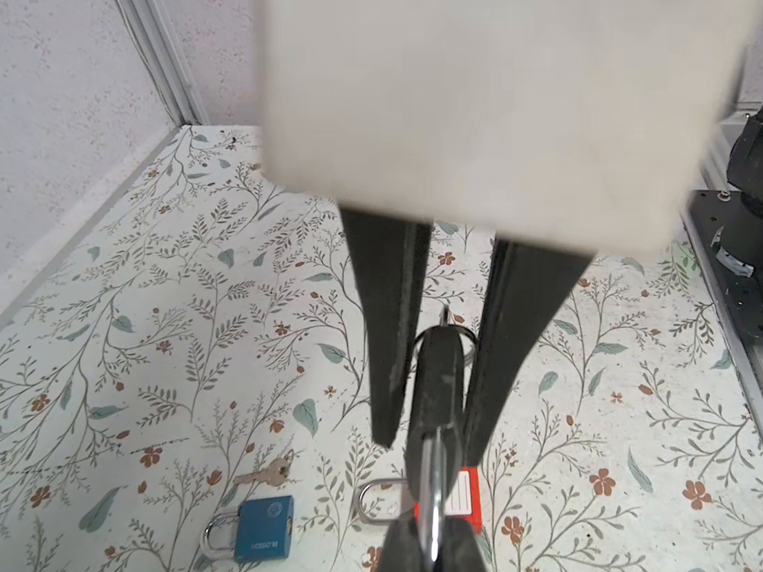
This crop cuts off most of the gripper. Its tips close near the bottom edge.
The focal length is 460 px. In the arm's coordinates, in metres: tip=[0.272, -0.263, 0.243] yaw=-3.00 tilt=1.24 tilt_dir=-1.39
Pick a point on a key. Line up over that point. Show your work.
Key: at (434, 507)
Spot straight below the gripper: (424, 547)
Offset right in the picture ≈ 0.003 m
Offset up in the picture ≈ 0.003 m
Picture right, in the arm's axes = (cos(yaw), sin(yaw)) = (cos(-3.00), sin(-3.00)) = (-0.990, -0.141)
Picture up, in the arm's axes = (-sin(yaw), cos(yaw)) = (0.141, -0.990)
Move = offset right × picture right + offset up × picture up = 0.003 × (-0.990, -0.141) + 0.003 × (0.141, -0.990) = (-0.003, -0.003) m
Target = tip + move = (0.272, -0.263) + (-0.003, -0.003) = (0.269, -0.266) m
Length of the move = √((-0.003)² + (-0.003)²) = 0.004 m
Lined up before the move (within 0.02 m)? 0.004 < 0.02, so yes
